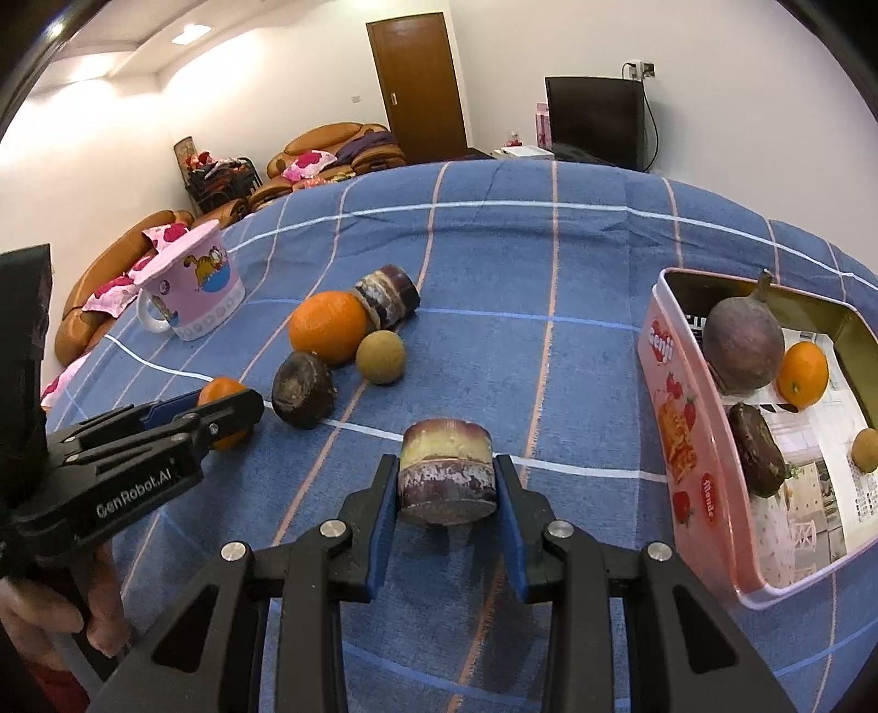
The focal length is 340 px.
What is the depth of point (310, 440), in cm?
15.7
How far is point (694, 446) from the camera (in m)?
0.094
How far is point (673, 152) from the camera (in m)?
0.891
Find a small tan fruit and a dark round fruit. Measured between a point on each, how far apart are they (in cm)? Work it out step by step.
Small tan fruit: at (382, 350), depth: about 16.4 cm
Dark round fruit: at (303, 392), depth: about 15.1 cm
Difference across the image: about 4.2 cm
Depth difference = 16.4 - 15.1 = 1.3 cm
Straight-line distance = sqrt(difference across the image^2 + depth difference^2) = sqrt(4.2^2 + 1.3^2) = 4.4 cm
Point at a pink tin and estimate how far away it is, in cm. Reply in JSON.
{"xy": [708, 543], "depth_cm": 7.3}
